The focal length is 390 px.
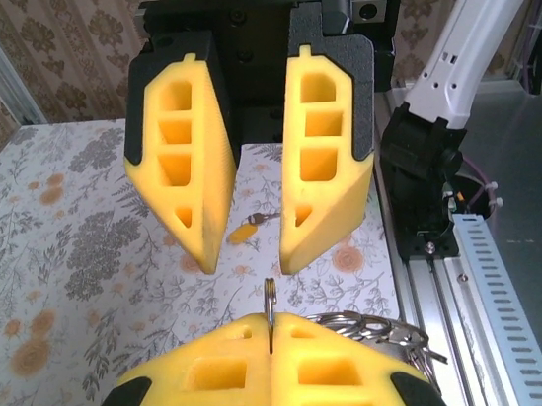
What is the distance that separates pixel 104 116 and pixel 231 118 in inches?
31.74

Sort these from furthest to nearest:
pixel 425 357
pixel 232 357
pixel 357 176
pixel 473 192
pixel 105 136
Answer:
pixel 105 136 → pixel 473 192 → pixel 425 357 → pixel 357 176 → pixel 232 357

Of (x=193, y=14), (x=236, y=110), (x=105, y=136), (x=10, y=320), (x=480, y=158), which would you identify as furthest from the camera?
(x=105, y=136)

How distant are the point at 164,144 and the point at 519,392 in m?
0.426

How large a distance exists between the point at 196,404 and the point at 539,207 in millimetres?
593

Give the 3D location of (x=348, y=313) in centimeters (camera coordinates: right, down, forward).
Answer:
(8.7, 12.6, 44.2)

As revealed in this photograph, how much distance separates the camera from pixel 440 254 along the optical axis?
1.571ft

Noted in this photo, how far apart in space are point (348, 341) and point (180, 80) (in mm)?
90

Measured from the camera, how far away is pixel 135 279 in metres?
0.510

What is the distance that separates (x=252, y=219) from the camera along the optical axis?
0.558 m

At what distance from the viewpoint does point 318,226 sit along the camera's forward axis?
0.105 meters

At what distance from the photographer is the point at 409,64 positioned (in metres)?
0.725

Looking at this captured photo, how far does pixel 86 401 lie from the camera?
412 millimetres

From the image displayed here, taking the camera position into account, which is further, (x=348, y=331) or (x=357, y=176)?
(x=348, y=331)

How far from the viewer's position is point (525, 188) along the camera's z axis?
1.782 feet

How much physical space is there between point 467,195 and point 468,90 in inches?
7.64

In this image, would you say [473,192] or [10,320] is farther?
[473,192]

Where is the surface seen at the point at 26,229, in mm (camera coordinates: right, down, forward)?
(-386, 41, 594)

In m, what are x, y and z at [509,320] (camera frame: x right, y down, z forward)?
(0.260, 0.128, 0.424)

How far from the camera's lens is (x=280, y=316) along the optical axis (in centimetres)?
8.8

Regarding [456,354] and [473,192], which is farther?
[473,192]

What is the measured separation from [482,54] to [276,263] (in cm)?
33.0

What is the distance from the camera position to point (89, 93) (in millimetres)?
812
